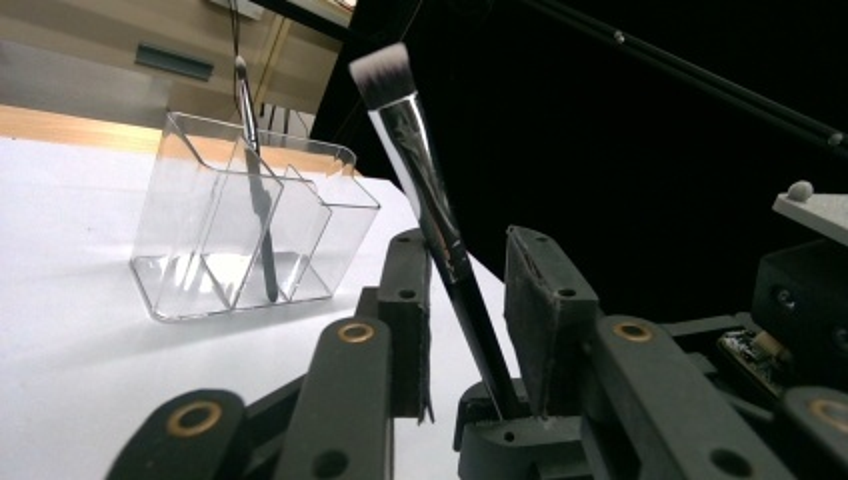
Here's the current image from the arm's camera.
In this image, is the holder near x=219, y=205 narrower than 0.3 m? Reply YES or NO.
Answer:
YES
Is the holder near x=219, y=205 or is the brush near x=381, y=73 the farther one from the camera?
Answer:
The holder lies farther out.
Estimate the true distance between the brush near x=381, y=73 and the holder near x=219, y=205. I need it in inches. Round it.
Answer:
7 in
